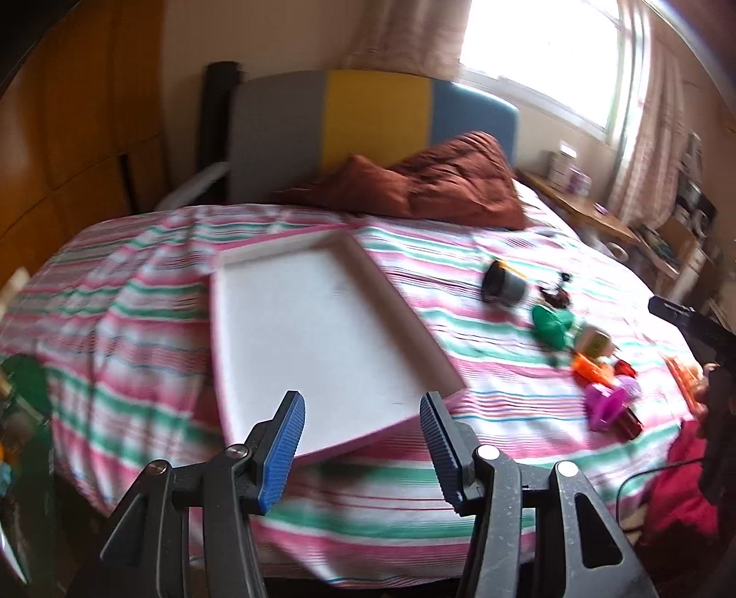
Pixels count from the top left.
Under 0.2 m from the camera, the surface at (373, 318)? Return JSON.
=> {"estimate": false}
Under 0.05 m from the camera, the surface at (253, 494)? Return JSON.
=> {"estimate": false}
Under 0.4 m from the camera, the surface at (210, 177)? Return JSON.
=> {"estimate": false}
